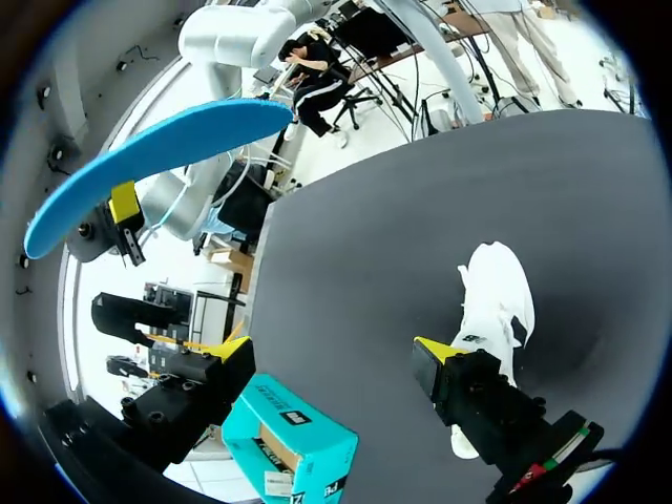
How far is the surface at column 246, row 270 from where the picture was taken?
About 253 cm.

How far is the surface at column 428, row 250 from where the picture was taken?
About 38 cm.

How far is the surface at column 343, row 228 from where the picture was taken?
About 57 cm.

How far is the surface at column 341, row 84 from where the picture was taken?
About 167 cm.

